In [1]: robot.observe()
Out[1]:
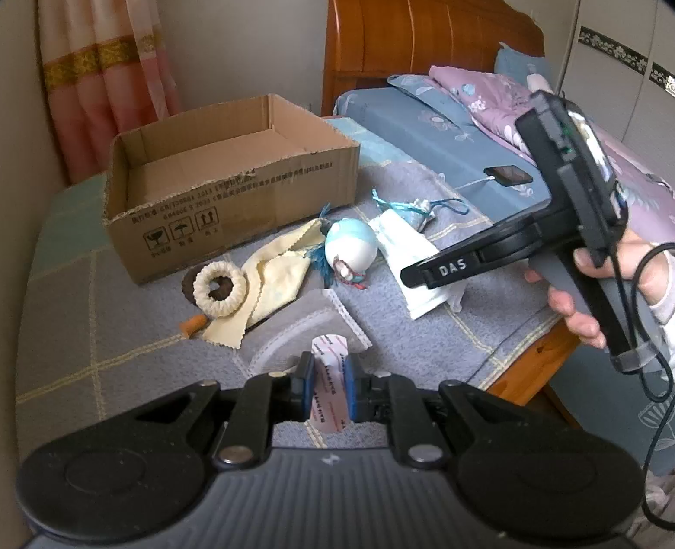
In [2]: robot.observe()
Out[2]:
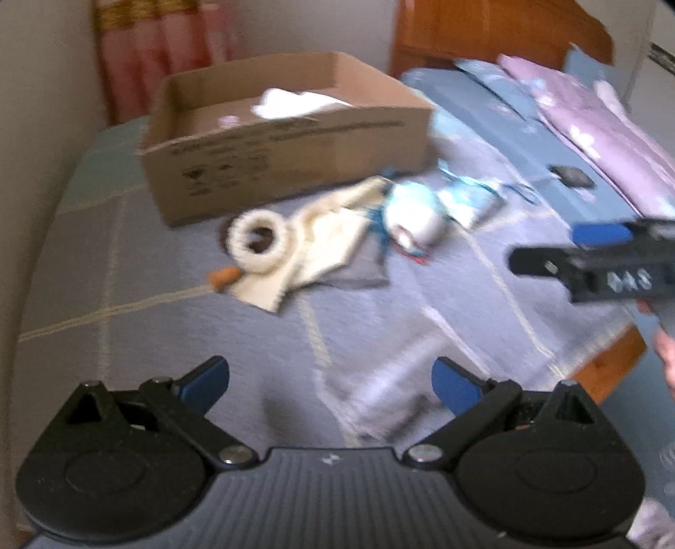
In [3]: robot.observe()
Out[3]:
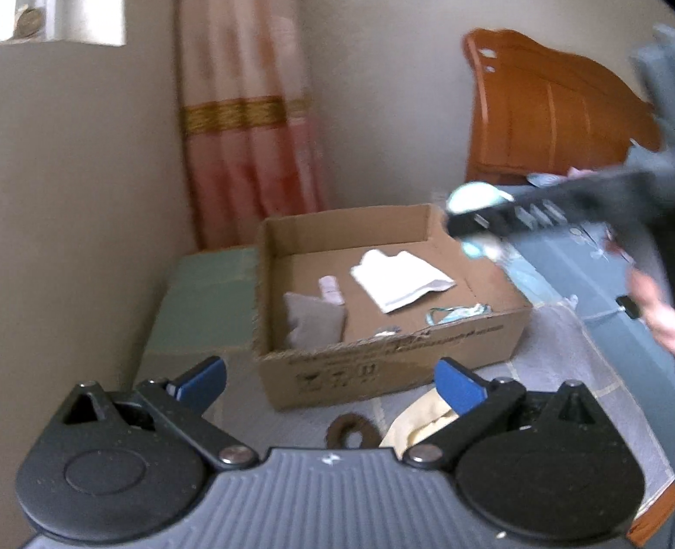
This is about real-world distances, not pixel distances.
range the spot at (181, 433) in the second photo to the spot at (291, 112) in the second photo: 35.2 cm
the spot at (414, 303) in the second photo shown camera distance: 21.9 cm
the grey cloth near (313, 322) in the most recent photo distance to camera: 31.6 cm
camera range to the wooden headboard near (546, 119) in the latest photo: 97.0 cm
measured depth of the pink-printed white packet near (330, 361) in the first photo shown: 14.3 cm
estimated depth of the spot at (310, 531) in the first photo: 3.9 cm
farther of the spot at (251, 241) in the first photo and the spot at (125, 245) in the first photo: the spot at (251, 241) in the first photo
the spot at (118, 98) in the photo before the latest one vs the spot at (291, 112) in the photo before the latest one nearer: the spot at (291, 112) in the photo before the latest one
